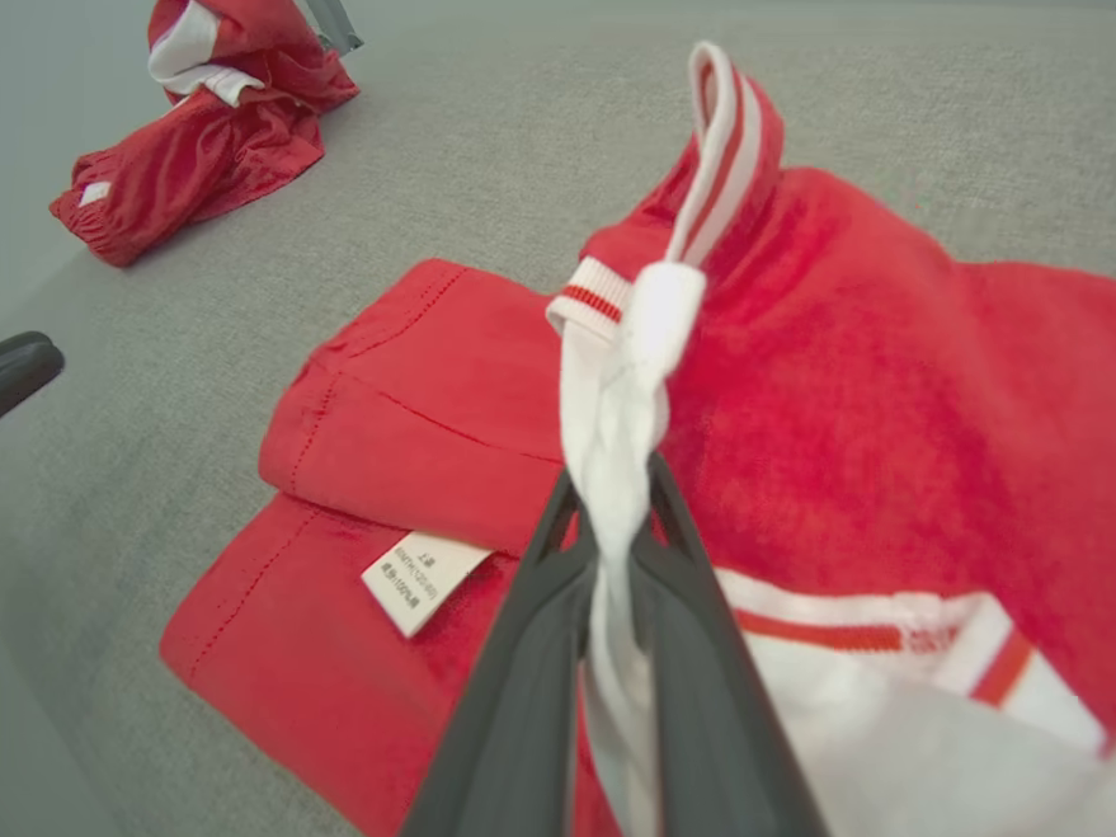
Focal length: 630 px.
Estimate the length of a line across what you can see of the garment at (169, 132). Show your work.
Physical size ~ 18.5 cm
Edge pixels: (60, 220), (306, 24)
Apparent size = sqrt((306 - 60)**2 + (220 - 24)**2) = 315 px
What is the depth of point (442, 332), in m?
0.21
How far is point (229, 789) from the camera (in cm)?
17.1
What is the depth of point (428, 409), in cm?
18.8
